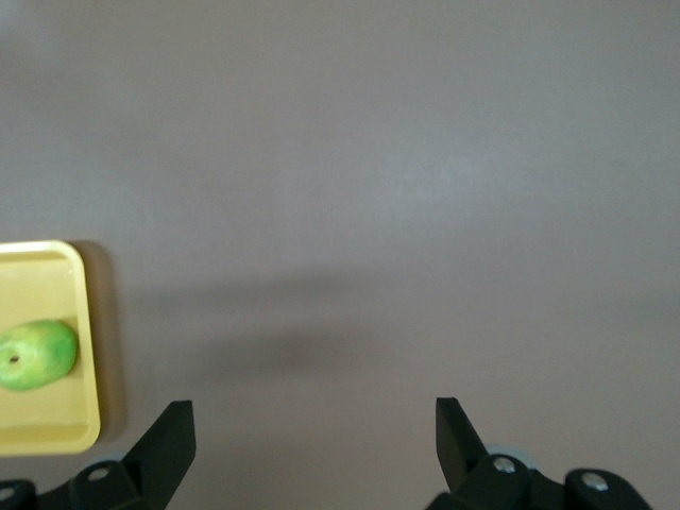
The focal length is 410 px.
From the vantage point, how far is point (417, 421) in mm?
503

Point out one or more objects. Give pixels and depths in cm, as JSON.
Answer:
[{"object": "apple", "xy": [37, 355], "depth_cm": 45.7}, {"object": "tray", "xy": [85, 352], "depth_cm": 49.4}]

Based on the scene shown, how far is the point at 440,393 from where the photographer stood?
498 mm

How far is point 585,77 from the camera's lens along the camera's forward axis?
0.454 meters

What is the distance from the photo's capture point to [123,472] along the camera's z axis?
0.350 feet

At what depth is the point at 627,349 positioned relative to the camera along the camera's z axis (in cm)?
47.9

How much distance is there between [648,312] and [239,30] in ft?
1.896

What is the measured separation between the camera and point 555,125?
461mm

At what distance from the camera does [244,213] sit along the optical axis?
1.617 feet

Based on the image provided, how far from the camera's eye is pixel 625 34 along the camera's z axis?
448 mm

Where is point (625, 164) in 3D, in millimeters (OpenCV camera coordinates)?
(319, -105, 460)

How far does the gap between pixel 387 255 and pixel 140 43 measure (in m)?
0.385

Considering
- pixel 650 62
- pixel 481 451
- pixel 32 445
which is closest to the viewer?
pixel 481 451

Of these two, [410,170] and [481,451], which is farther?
[410,170]

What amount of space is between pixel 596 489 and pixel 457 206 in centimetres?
40.7

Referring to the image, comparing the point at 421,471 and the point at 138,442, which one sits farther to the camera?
the point at 421,471

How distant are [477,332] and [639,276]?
19.5cm

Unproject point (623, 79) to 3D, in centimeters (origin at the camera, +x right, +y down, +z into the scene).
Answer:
(31.1, -19.7, 45.2)
